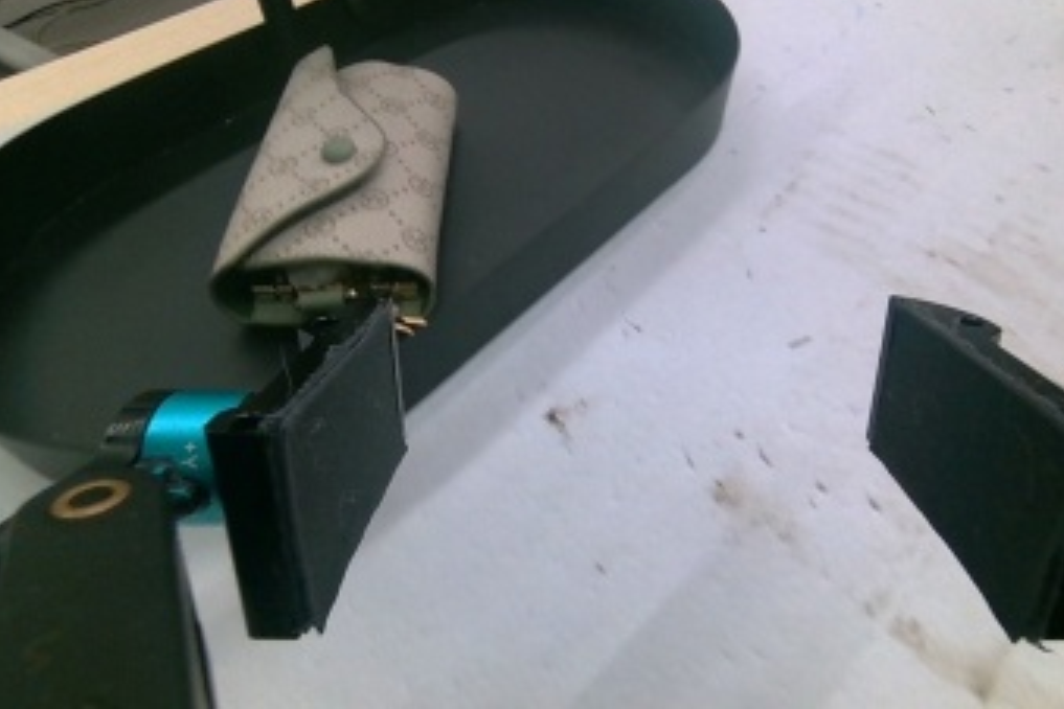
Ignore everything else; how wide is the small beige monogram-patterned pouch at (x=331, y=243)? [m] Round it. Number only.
0.06
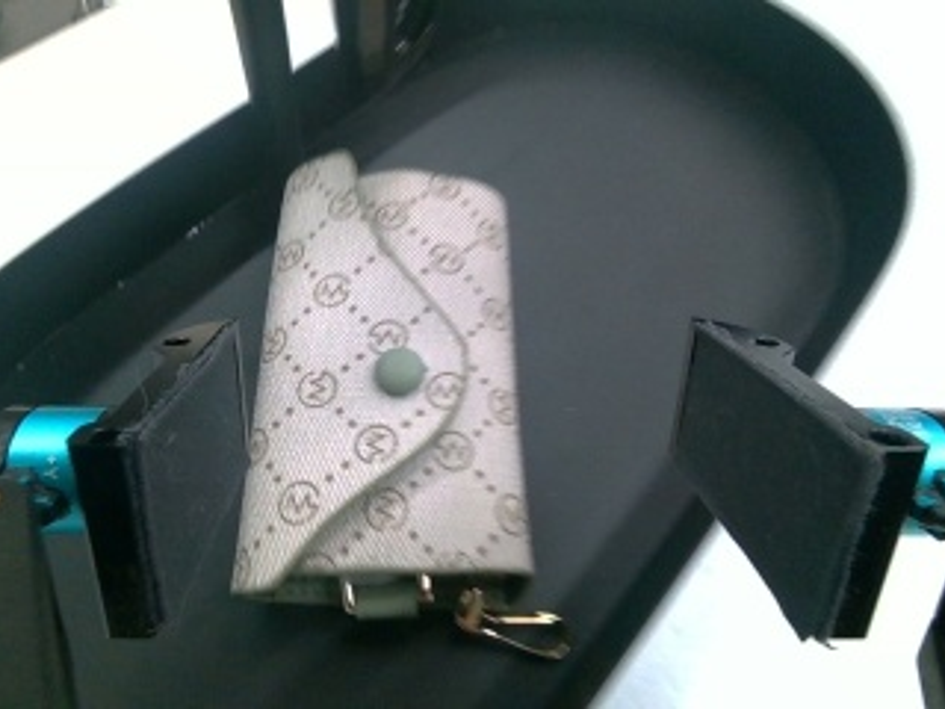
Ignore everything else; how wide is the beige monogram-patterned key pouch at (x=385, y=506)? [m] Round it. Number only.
0.06
